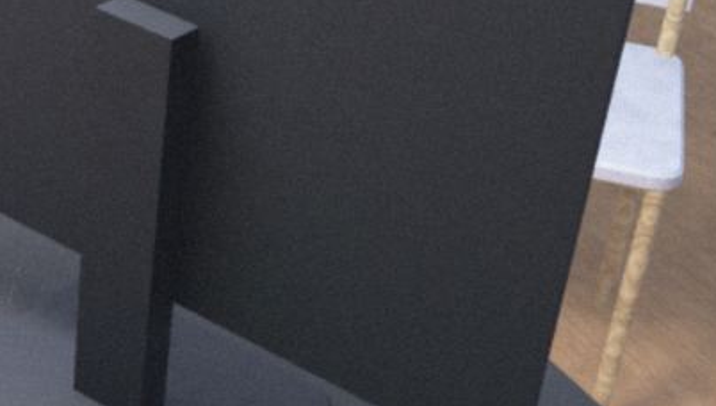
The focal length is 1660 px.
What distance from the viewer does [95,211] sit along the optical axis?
0.990m

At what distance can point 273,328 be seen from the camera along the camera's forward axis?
0.981m

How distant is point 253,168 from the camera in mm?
942

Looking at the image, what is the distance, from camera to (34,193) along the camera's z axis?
1055 mm

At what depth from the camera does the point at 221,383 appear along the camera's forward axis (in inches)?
42.92

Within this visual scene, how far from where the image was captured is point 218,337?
1.134 metres

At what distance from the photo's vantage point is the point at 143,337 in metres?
1.008

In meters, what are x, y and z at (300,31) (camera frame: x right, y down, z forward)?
(-0.031, -0.092, 0.887)

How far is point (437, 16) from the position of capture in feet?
2.741

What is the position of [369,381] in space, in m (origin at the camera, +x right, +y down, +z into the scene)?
(0.007, 0.103, 0.954)

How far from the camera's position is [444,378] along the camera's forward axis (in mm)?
921

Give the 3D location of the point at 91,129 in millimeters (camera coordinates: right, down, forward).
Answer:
(-156, -43, 965)
